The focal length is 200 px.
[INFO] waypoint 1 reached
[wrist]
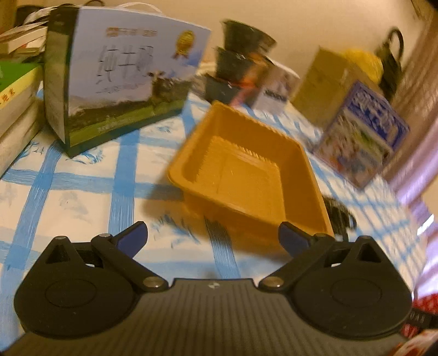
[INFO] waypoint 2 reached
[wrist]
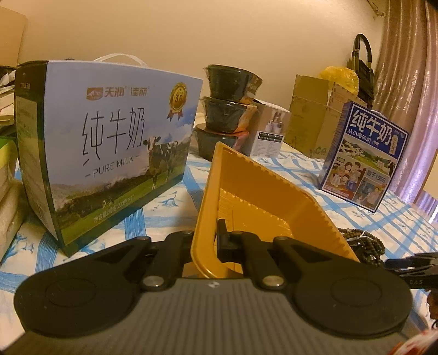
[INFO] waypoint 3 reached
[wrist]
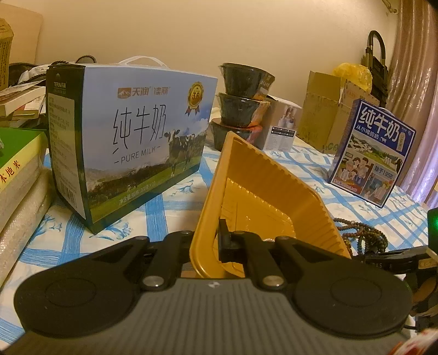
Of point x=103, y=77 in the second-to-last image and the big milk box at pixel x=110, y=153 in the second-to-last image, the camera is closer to point x=103, y=77 in the second-to-last image.
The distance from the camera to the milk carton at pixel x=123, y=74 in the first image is 9.1 inches.
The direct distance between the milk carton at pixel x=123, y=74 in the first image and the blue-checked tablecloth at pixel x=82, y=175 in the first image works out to 5.7 inches.
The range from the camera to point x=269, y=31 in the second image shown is 40.4 inches.
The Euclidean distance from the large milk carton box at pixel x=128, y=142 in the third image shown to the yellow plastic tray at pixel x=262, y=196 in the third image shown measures 9.2 inches.
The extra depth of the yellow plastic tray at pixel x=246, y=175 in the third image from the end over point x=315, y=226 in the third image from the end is 4.5 inches.
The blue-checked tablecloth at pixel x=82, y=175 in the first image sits 8.8 inches from the camera.
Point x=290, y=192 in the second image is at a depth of 12.9 inches.
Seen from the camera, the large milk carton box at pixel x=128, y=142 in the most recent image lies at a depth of 8.8 inches.
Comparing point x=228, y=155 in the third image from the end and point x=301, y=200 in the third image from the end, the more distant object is point x=228, y=155 in the third image from the end.
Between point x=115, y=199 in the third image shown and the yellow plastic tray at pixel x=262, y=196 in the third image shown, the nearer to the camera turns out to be point x=115, y=199 in the third image shown.
